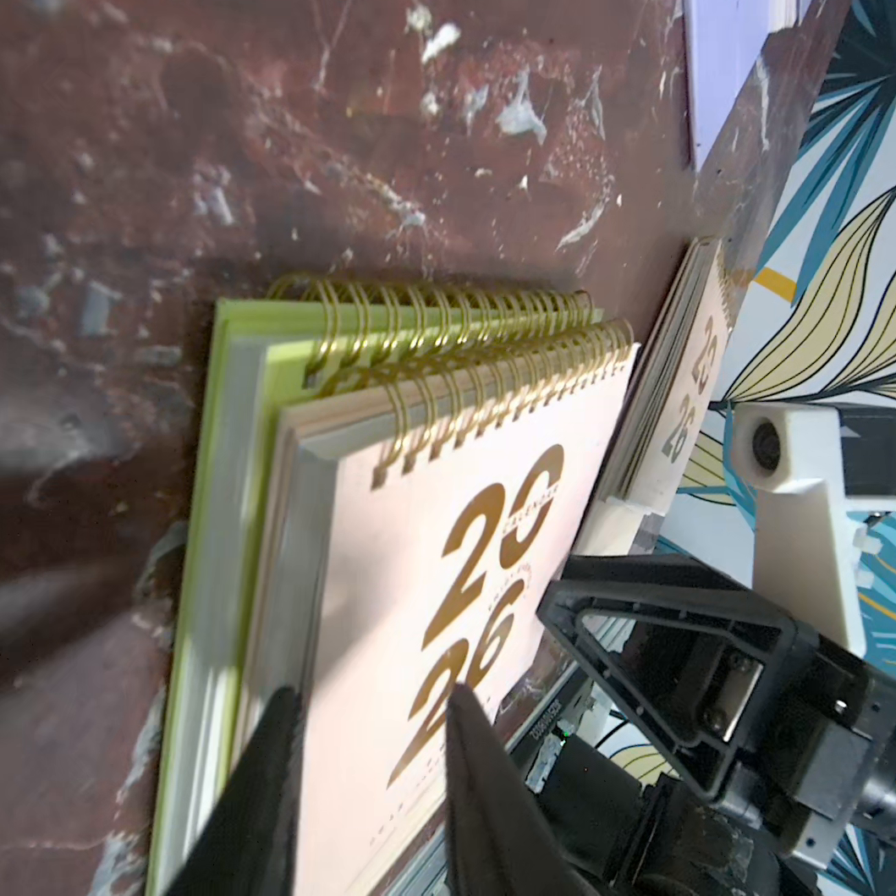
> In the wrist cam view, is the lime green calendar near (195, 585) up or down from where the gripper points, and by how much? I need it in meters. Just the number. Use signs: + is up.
+0.012
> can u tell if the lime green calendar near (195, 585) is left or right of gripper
left
